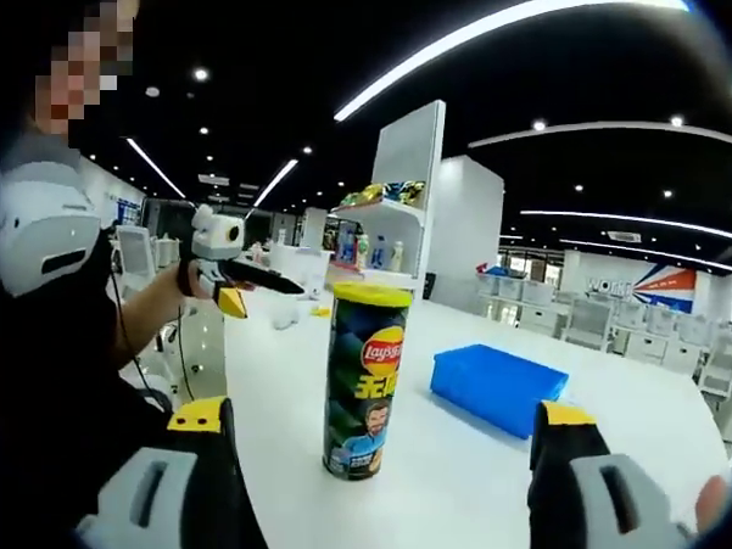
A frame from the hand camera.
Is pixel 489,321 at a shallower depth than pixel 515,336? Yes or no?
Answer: no
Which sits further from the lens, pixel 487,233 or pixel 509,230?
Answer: pixel 509,230
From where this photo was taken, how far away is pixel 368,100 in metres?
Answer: 2.16 meters
